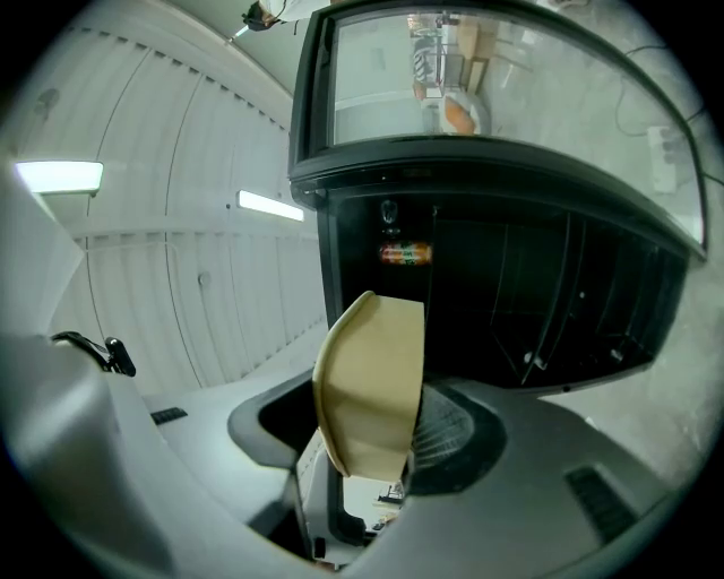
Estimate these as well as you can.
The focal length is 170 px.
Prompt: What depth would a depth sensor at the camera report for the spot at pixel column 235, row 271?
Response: approx. 1.67 meters

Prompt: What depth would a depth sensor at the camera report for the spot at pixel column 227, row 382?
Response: approx. 1.51 meters

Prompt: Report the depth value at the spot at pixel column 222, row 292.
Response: approx. 1.51 meters

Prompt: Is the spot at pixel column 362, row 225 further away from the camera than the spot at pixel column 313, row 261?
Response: no

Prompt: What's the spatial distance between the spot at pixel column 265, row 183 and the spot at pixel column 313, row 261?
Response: approx. 1.64 meters

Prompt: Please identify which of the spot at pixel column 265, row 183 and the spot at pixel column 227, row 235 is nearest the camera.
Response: the spot at pixel column 227, row 235

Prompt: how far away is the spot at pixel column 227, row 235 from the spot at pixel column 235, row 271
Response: approx. 0.41 meters

